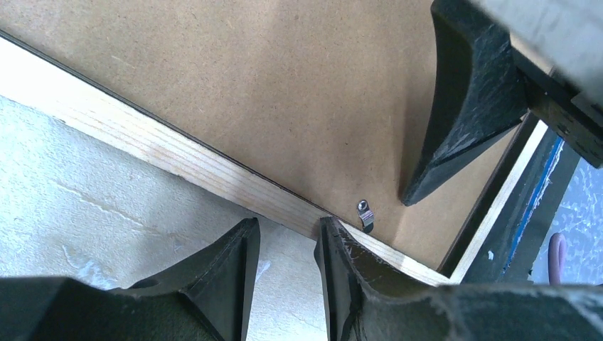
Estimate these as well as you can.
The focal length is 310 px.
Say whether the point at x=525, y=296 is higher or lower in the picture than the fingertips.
lower

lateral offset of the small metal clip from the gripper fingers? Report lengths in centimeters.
4.2 centimeters to the right

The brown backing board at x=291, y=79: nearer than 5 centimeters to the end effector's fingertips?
no

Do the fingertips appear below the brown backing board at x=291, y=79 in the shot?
yes

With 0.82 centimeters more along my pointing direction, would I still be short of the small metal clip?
yes

